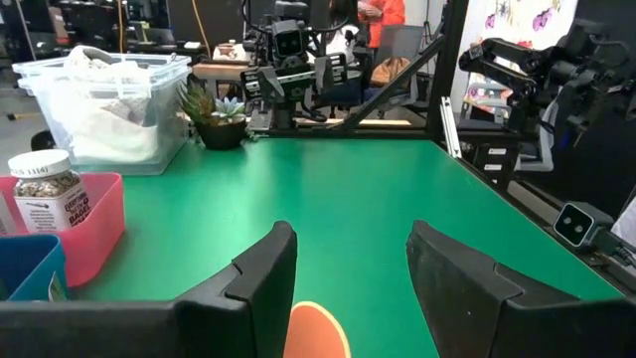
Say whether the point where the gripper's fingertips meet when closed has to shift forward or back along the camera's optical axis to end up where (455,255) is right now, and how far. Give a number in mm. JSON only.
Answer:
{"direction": "back", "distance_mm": 32}

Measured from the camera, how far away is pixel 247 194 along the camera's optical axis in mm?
516

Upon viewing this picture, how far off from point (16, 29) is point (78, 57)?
448.8cm

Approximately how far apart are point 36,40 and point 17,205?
4.553 m

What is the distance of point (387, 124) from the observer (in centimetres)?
83.6

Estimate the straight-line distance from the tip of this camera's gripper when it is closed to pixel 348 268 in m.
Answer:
0.265

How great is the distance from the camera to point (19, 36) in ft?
11.633

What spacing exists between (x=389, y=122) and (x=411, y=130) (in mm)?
63

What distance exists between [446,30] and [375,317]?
2.259 ft

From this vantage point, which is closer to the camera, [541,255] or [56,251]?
[56,251]

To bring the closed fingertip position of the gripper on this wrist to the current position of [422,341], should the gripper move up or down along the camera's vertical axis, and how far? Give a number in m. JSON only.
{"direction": "down", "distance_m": 0.119}

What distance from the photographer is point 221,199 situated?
0.498m

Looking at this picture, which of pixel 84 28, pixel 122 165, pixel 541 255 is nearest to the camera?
pixel 541 255

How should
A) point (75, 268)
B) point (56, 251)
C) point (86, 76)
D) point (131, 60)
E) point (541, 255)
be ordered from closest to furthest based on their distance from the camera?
1. point (56, 251)
2. point (75, 268)
3. point (541, 255)
4. point (86, 76)
5. point (131, 60)

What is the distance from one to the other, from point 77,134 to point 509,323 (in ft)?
2.079

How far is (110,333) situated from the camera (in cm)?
3.6

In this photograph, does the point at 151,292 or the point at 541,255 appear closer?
the point at 151,292

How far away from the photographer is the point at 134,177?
560 millimetres

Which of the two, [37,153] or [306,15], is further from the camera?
[306,15]

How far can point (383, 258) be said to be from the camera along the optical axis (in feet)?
1.247

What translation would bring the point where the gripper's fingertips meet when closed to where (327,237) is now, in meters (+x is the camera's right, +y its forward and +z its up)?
(-0.002, 0.307, -0.051)

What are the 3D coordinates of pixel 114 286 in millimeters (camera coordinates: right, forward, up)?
(-216, 335, -109)

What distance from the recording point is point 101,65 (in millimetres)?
512

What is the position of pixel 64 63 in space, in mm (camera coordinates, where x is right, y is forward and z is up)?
(-426, 530, 199)

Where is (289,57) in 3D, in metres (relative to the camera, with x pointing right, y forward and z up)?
(-0.052, 0.540, 0.211)

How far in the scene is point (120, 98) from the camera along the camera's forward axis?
19.35 inches
